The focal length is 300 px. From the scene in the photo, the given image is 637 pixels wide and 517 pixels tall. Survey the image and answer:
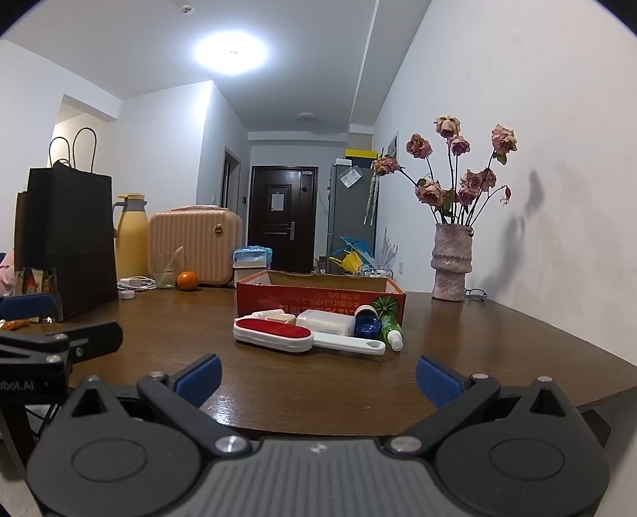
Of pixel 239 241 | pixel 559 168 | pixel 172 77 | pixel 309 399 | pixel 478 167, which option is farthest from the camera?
pixel 172 77

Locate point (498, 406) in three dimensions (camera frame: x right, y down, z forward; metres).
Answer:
(0.054, 0.043, 0.069)

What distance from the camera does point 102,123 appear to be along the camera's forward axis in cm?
293.0

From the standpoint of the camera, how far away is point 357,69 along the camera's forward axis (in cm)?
268.8

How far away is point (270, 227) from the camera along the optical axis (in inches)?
207.00

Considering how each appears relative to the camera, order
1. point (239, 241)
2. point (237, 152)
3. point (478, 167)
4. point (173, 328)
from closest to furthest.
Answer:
point (173, 328) < point (239, 241) < point (478, 167) < point (237, 152)

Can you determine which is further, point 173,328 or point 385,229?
point 385,229

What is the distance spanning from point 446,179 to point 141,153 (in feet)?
10.776

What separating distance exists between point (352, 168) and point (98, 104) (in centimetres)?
332.6

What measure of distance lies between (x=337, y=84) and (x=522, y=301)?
3.229 metres

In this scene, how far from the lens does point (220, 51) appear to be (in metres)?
2.308

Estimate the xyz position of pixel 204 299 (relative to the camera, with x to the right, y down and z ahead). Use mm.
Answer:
(-289, 101, 715)

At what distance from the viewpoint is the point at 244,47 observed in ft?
7.473

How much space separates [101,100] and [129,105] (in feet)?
1.383

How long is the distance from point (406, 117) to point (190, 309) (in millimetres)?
2257

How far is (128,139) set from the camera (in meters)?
2.942

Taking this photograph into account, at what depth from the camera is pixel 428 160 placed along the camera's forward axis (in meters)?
1.670

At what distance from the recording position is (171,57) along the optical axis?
7.422ft

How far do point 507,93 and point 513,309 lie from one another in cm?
75.1

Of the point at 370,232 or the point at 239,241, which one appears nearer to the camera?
the point at 239,241

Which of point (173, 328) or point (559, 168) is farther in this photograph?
point (559, 168)

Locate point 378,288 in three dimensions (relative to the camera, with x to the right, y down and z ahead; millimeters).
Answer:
(160, 79, 779)

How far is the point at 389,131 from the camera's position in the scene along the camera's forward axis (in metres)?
2.839
